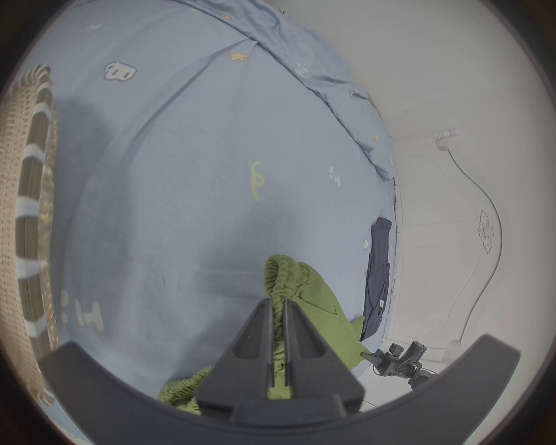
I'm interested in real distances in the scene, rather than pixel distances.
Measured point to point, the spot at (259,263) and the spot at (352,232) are 26.7 centimeters apart.
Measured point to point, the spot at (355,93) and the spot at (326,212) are 46.9 centimeters apart.
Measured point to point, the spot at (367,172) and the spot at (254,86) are 47.2 centimeters apart.
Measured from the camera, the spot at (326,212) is 27.3 centimeters away.
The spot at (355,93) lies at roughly 37.9 centimeters from the camera.
